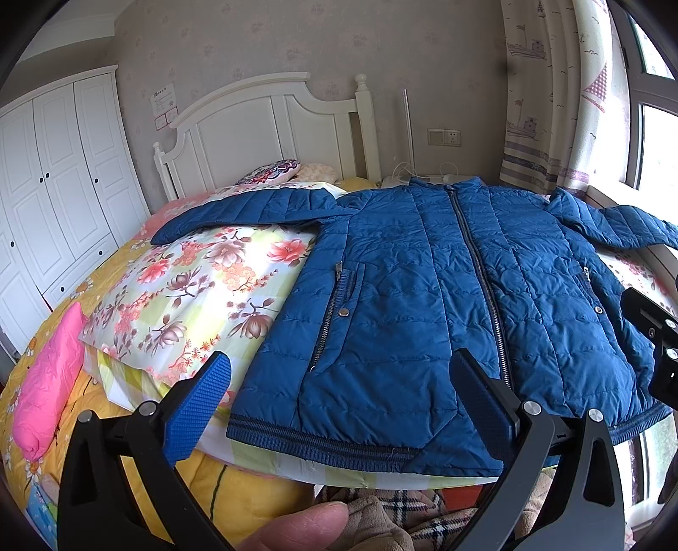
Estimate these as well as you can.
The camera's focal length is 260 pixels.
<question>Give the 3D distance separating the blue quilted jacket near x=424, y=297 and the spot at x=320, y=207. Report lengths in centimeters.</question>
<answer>The straight-line distance between the blue quilted jacket near x=424, y=297 and the spot at x=320, y=207 is 28.6 cm.</answer>
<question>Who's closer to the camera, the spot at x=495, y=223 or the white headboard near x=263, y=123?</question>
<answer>For the spot at x=495, y=223 versus the white headboard near x=263, y=123, closer to the camera is the spot at x=495, y=223.</answer>
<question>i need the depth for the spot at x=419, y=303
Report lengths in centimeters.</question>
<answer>The spot at x=419, y=303 has a depth from the camera of 26.4 cm.</answer>
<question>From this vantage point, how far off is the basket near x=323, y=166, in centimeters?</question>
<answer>The camera can't see the basket from here.</answer>
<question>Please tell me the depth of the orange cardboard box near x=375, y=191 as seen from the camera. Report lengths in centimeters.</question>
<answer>The camera can't see the orange cardboard box from here.</answer>
